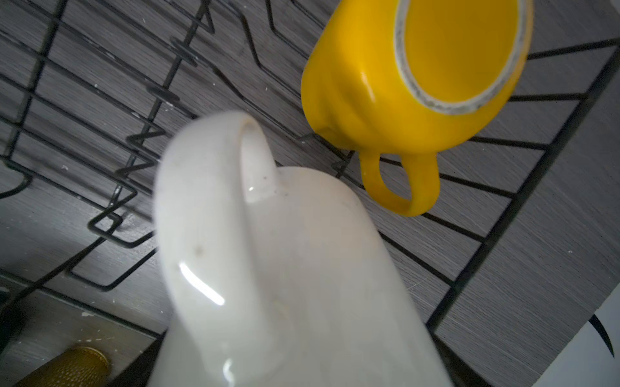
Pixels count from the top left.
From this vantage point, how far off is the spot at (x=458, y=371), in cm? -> Approx. 6.2 centimeters.
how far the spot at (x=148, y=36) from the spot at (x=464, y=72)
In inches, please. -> Approx. 8.4 inches.
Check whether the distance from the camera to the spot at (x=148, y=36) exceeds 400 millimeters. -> No.
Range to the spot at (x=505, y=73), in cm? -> Approx. 8.2 centimeters.
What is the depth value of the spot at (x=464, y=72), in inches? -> Approx. 3.2 inches.
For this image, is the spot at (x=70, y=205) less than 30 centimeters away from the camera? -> Yes.
